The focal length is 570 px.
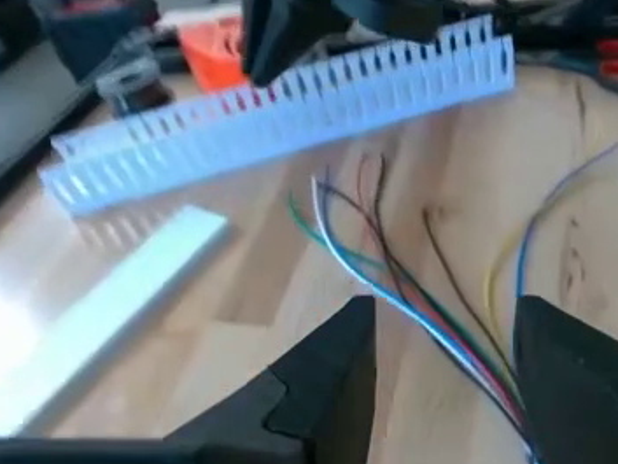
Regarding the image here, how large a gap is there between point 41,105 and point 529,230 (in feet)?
11.220

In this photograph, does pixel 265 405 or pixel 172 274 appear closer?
pixel 265 405

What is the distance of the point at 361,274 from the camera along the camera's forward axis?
0.368 meters

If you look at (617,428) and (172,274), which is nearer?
(617,428)

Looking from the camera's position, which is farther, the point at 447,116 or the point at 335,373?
the point at 447,116

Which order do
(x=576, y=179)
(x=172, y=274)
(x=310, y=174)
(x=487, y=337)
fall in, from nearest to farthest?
(x=487, y=337) → (x=576, y=179) → (x=172, y=274) → (x=310, y=174)

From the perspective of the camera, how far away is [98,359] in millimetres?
380

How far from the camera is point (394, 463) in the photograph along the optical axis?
27.2 centimetres

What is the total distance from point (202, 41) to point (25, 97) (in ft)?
10.824

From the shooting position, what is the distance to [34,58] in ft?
12.713

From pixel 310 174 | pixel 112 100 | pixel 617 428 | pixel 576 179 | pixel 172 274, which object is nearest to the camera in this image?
pixel 617 428

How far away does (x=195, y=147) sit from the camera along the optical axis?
0.481 metres

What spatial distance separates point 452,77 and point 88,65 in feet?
10.147

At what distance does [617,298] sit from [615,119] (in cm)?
18.0

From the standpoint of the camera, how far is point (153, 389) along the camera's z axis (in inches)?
13.79

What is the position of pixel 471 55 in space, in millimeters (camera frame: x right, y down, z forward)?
(137, -148, 460)

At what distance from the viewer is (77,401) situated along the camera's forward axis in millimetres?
361

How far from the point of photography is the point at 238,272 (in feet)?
1.322

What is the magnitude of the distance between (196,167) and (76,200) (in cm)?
10.6

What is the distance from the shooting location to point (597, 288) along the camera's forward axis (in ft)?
1.008

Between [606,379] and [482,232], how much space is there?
1.016 ft

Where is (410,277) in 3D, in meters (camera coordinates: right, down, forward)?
(0.065, 0.029, 0.353)

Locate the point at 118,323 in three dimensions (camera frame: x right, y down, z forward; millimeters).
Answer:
(-123, 60, 393)
